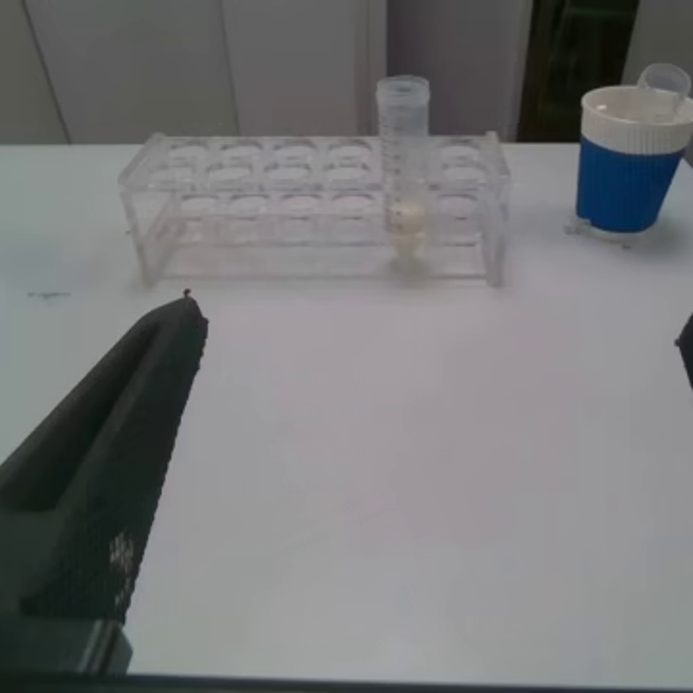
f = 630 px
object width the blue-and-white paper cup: 6.3 centimeters
